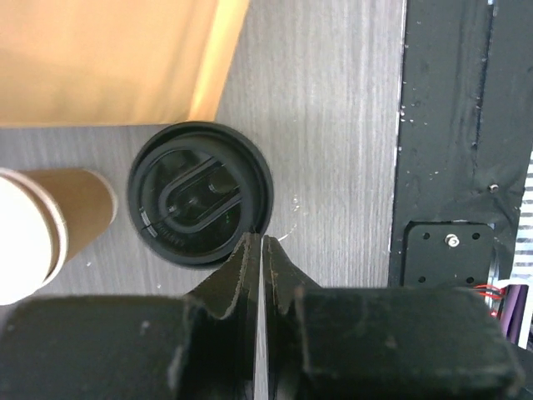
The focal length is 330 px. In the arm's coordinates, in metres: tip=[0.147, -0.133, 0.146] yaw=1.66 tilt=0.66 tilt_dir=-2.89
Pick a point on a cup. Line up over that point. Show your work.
Cup: at (54, 210)
Where the gripper would land: (269, 217)
Gap right in the image: about -0.139 m
Gap up in the image: about -0.001 m
Image right, in the arm's axes = (cos(yaw), sin(yaw)) = (cos(1.66), sin(1.66)) = (-0.089, 0.996)
Image up, in the arm's axes = (-sin(yaw), cos(yaw)) = (-0.996, -0.089)
Move = gap right * image right + gap up * image up = -0.139 * (-0.089, 0.996) + (-0.001) * (-0.996, -0.089) = (0.013, -0.138) m
Target = tip + move = (0.147, -0.133) + (0.013, -0.138) = (0.160, -0.271) m
Length of the move = sqrt(0.013^2 + (-0.138)^2) = 0.139 m
Lined up already (within 0.02 m)? 0.139 >= 0.02, so no
